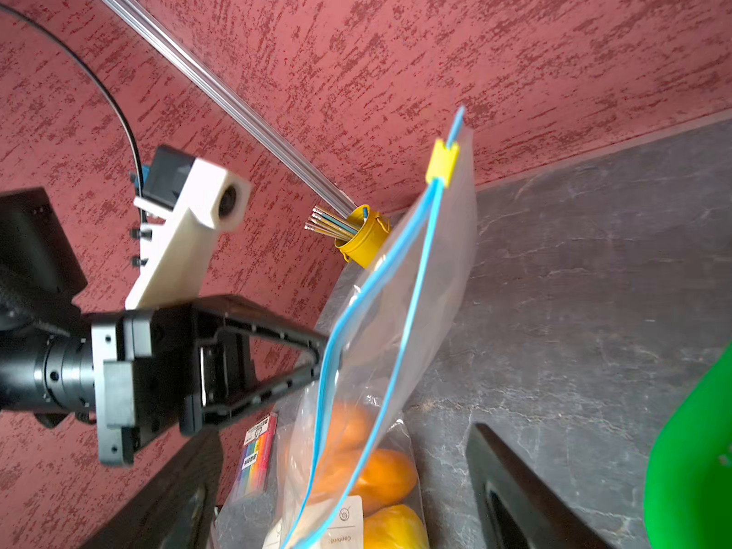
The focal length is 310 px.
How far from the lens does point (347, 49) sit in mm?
463

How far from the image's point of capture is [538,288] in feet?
1.226

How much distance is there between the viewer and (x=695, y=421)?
0.548 feet

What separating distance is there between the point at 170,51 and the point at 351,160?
0.427 m

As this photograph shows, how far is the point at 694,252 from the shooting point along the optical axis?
0.289m

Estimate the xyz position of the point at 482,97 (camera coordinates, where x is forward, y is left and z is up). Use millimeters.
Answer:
(442, -162, 233)

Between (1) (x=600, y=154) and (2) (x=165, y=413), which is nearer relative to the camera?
(2) (x=165, y=413)

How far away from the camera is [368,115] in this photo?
0.555 m

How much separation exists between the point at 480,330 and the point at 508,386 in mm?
76

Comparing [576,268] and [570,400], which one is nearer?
[570,400]

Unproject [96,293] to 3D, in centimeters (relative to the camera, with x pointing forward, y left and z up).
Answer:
(54.1, 50.6, -3.4)

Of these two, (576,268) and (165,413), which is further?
(576,268)

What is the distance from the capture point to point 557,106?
0.413m

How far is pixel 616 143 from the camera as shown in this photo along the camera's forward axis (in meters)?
0.404

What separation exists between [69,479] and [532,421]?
0.750m

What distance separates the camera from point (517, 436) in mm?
309

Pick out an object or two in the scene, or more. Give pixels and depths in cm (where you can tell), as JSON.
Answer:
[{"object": "crayon pack", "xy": [260, 451], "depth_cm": 59.1}, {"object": "yellow slider", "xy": [442, 161]}]

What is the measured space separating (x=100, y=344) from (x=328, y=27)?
1.606ft
